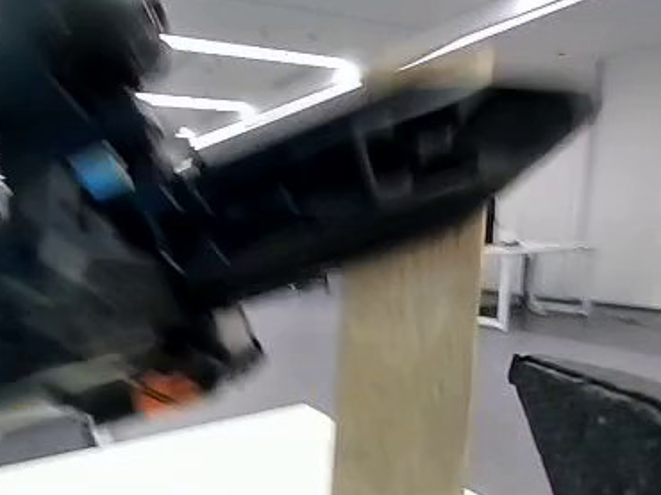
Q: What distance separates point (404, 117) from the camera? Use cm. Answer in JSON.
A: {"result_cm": 11.0}
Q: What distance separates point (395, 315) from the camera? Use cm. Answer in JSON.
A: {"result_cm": 11.8}
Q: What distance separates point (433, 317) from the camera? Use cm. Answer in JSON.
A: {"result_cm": 11.8}
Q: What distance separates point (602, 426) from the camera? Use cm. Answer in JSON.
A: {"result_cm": 7.5}
